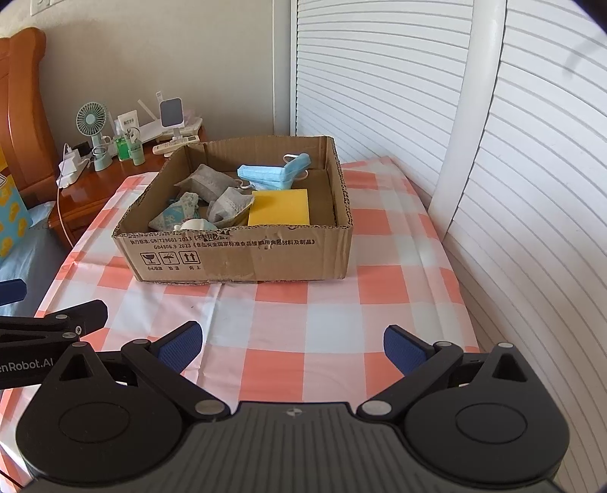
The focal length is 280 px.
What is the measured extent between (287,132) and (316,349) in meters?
0.975

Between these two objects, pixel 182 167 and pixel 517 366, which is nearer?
pixel 517 366

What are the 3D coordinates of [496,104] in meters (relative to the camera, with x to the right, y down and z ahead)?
(0.245, -0.189, 0.240)

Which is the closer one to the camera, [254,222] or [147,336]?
[147,336]

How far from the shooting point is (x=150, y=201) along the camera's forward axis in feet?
1.102

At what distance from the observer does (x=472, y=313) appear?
379 mm

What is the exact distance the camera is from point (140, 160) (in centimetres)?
65.8

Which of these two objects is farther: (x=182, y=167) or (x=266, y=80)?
(x=266, y=80)

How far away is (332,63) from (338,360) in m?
0.713

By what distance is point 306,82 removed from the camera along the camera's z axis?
78.9 centimetres

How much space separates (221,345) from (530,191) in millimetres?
382

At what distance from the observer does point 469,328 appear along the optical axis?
0.263 metres

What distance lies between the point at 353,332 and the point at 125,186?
50.3cm

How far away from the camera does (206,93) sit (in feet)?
2.737

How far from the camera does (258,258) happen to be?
0.925ft

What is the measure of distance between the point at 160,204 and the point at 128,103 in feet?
2.313

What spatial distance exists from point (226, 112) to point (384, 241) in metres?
0.840

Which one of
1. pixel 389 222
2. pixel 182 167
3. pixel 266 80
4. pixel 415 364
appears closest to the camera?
pixel 415 364

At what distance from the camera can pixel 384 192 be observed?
0.439m

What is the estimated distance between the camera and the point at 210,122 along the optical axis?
91.9cm

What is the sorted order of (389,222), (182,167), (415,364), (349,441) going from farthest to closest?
(182,167) → (389,222) → (415,364) → (349,441)

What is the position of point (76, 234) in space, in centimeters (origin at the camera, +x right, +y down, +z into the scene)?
(-57.3, -6.6, 57.5)

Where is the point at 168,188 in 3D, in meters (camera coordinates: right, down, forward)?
(-0.191, -0.108, 0.388)
